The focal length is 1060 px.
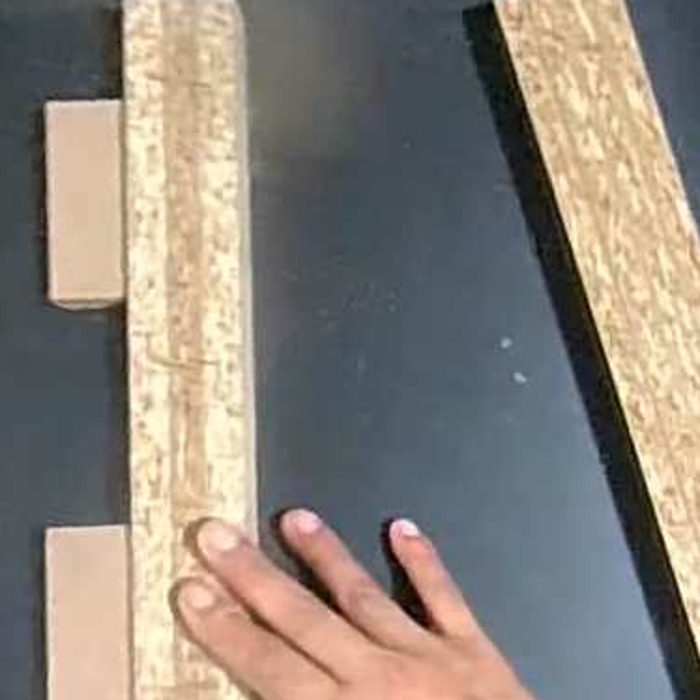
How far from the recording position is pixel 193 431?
0.42 meters

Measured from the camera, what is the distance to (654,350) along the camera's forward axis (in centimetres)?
40.7

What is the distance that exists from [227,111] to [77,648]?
21.8 cm

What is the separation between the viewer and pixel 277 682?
376mm

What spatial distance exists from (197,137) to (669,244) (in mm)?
191

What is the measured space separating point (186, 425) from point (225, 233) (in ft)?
0.25

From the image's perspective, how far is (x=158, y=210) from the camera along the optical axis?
17.40 inches

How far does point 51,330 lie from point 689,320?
260 millimetres

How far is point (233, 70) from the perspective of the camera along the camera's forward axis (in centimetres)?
45.3

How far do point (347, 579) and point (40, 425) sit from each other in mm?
148

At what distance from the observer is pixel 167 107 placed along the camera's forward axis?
44.9 cm

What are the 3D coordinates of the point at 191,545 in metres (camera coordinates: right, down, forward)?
(-0.059, 0.076, 0.411)

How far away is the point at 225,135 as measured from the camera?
444 mm

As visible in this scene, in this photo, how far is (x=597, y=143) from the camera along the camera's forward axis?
0.43m

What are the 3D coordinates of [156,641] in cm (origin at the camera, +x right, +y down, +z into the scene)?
(-7.3, 11.2, 40.9)

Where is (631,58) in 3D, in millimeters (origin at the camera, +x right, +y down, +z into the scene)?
(115, -116, 432)

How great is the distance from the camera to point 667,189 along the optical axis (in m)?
0.42

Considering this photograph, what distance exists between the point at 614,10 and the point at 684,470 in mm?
189
